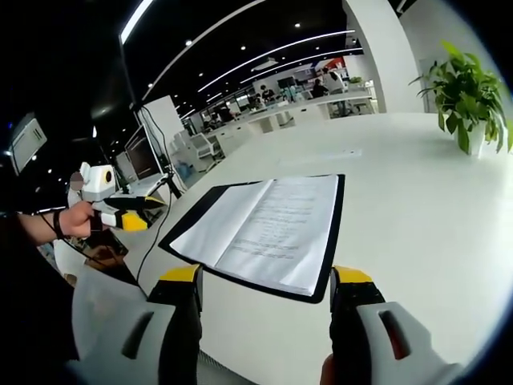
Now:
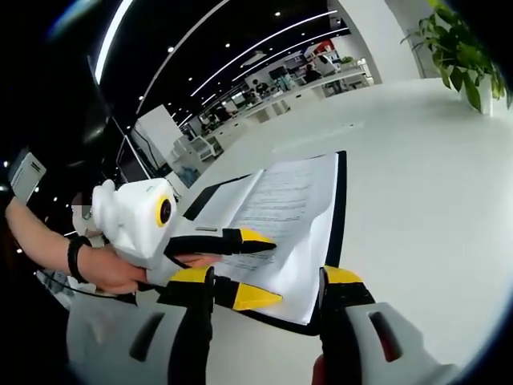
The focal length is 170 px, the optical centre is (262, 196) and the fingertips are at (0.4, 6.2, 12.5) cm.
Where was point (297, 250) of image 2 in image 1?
[303, 244]
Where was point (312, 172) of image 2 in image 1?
[316, 188]
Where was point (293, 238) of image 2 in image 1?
[301, 236]
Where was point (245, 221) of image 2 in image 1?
[260, 219]
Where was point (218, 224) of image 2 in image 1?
[233, 219]
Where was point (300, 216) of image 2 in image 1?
[307, 220]
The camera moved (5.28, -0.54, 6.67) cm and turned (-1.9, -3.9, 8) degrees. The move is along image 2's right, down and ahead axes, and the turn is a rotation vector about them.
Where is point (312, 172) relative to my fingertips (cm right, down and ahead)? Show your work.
In image 1: (316, 188)
Lens distortion: small
With the camera's turn undone = (316, 188) rotated by (1.9, 3.9, -8) degrees = (327, 174)
Shift in x = 327 - 312 = 15 px
Pixels from centre = 327 - 262 = 65 px
Depth = (focal length * move right - pixels from centre * move ahead) / shift = (170 * 5.28 - 65 * 6.67) / 15 = (897.6 - 433.55) / 15 = 464.05 / 15 = 30.9 cm
Right of the camera ~ 9.3 cm
Down from the camera ~ -4.4 cm
Offset = (right, down, depth) - fingertips = (9.3, -4.4, 30.9) - (0.4, 6.2, 12.5) = (8.9, -10.6, 18.4) cm
Between the fingers? no
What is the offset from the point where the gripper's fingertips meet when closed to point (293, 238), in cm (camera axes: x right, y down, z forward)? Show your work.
In image 1: (301, 236)
Lens distortion: small
With the camera's turn undone = (301, 236) rotated by (1.9, 3.9, -8) degrees = (318, 224)
Shift in x = 318 - 293 = 25 px
Pixels from centre = 318 - 262 = 56 px
Depth = (focal length * move right - pixels from centre * move ahead) / shift = (170 * 5.28 - 56 * 6.67) / 25 = (897.6 - 373.52) / 25 = 524.08 / 25 = 21.0 cm
Right of the camera ~ 3.9 cm
Down from the camera ~ 5.4 cm
Offset = (right, down, depth) - fingertips = (3.9, 5.4, 21.0) - (0.4, 6.2, 12.5) = (3.5, -0.8, 8.5) cm
Between the fingers? no
